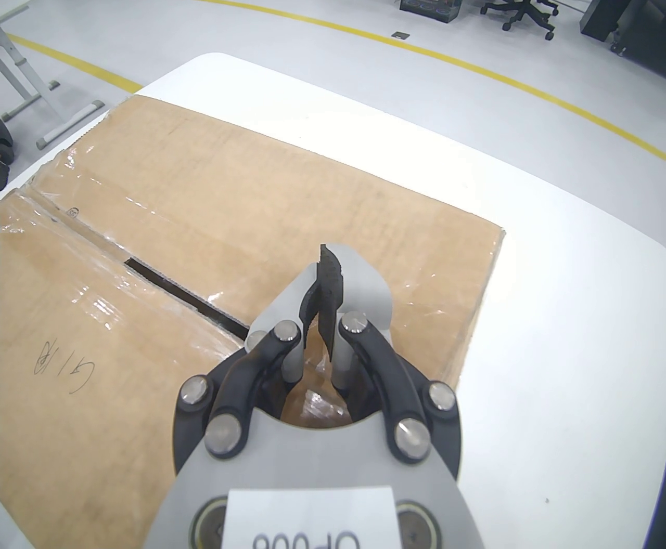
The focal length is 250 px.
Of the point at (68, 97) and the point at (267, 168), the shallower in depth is the point at (267, 168).
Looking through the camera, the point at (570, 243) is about 0.313 meters away.
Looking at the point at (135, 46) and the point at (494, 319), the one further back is the point at (135, 46).
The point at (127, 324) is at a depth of 0.122 meters.
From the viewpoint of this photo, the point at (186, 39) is 1.864 meters away.
